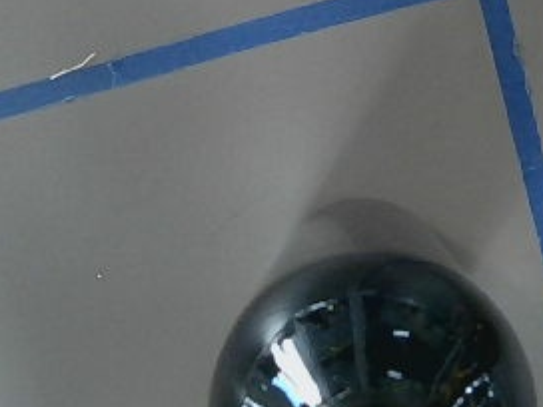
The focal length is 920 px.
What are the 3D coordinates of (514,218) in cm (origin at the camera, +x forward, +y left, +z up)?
(34.1, -9.1, -0.6)

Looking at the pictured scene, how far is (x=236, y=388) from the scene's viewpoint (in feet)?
0.649

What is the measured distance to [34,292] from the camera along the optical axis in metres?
0.361

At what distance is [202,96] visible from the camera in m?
0.347

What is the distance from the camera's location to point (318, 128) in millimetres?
345

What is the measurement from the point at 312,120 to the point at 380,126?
0.083 feet

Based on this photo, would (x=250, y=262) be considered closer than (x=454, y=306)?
No

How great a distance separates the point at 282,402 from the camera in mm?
186

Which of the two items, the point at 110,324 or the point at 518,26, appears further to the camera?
the point at 110,324

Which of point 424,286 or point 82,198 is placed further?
point 82,198

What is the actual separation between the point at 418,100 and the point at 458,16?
34mm

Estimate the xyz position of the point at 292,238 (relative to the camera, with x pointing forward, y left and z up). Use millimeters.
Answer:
(350, -8, -13)

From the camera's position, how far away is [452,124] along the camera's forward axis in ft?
1.115

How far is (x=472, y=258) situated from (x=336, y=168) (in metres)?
0.062

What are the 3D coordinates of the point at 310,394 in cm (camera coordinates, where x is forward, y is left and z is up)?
(18.1, -0.8, -3.7)

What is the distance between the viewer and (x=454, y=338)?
0.609 feet

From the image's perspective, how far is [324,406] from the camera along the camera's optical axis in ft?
0.581

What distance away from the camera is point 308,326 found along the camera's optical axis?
19.3 cm

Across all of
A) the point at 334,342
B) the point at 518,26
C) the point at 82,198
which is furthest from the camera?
the point at 82,198

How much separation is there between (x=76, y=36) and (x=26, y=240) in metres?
0.079

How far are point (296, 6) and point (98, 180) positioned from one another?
9.8 centimetres

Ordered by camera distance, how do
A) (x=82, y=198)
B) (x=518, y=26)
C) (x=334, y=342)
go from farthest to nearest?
(x=82, y=198)
(x=518, y=26)
(x=334, y=342)

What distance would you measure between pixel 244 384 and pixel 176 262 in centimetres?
16.2
